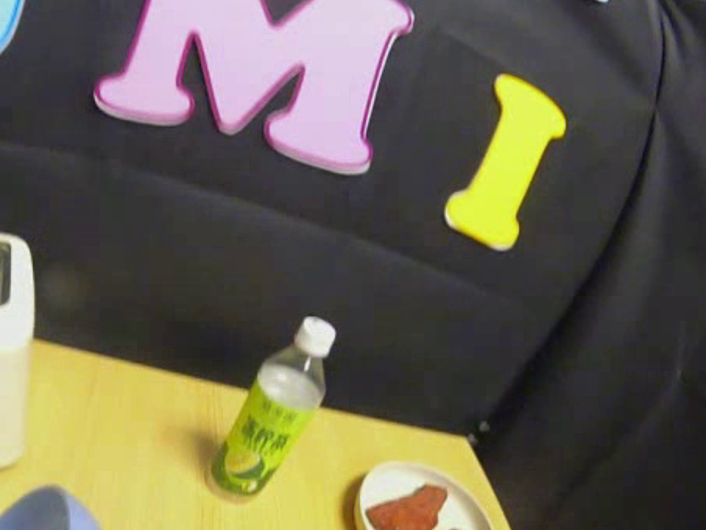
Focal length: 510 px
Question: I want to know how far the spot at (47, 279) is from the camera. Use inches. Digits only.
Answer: 21.9

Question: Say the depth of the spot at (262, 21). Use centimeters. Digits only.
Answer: 54.6

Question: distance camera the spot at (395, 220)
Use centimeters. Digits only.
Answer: 71.4

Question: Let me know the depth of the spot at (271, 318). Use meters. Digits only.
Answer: 0.698

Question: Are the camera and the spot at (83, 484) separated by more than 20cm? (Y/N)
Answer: Y.

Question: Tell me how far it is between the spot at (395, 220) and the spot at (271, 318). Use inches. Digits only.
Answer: 9.2

